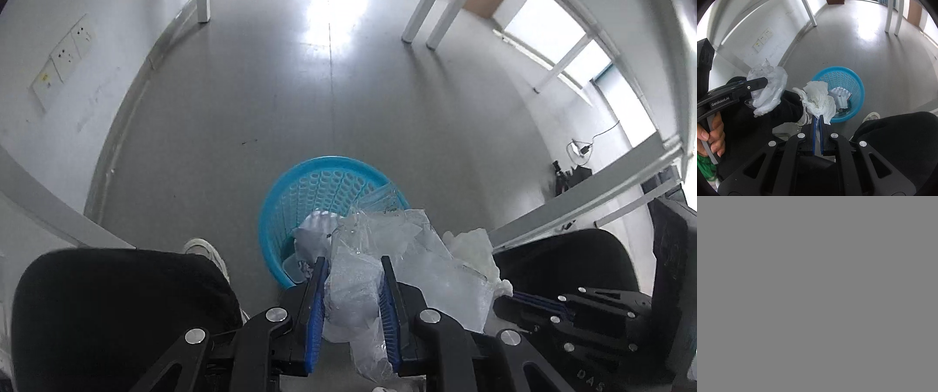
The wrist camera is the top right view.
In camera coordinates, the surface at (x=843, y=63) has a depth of 74.0 centimeters.
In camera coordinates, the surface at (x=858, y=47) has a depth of 75.7 centimeters.
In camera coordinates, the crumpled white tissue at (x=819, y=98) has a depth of 13.4 centimeters.
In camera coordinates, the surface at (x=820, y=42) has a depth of 90.8 centimeters.
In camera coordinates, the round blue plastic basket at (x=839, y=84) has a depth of 57.5 centimeters.
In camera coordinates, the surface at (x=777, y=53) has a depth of 81.2 centimeters.
